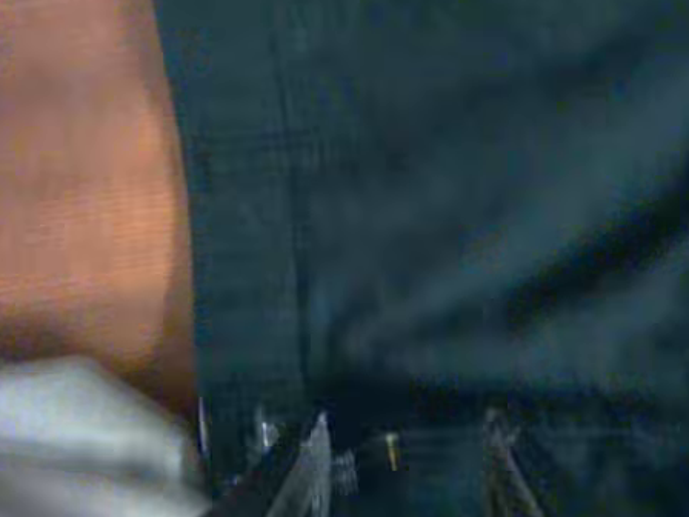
> Shift the hand to face the black fabric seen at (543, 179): how much over and up or down? [cm] A rough figure will do.
6 cm to the right, 1 cm up
> Along the approach axis only, how far from the fingertips to the black fabric? [cm] A rough figure will do.
13 cm
